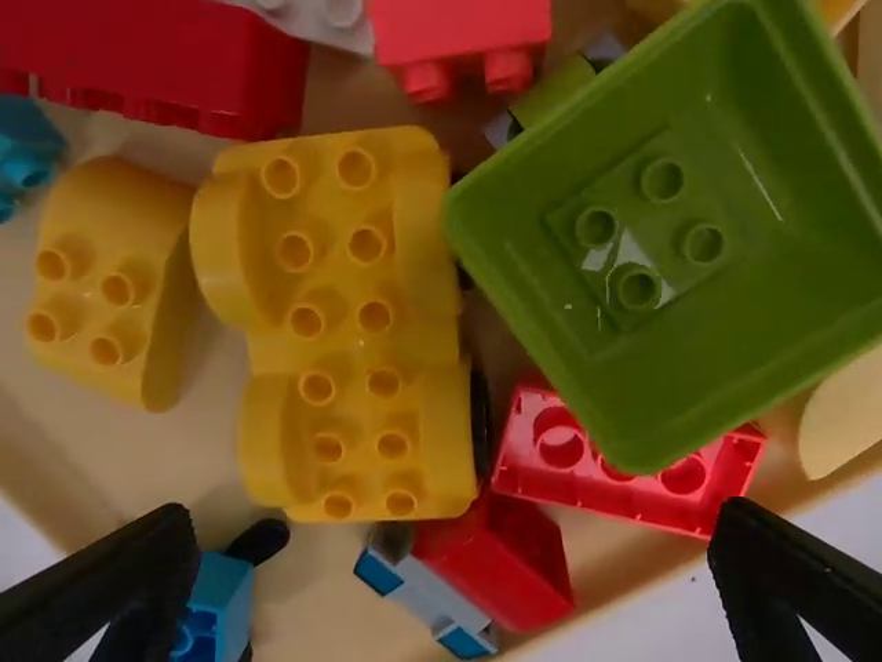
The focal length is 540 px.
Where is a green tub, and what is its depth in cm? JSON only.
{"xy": [641, 378], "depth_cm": 11.3}
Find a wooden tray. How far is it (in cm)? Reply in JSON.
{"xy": [310, 573], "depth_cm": 17.5}
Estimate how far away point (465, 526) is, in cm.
13.9
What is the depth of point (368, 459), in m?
0.134
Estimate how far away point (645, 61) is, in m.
0.089
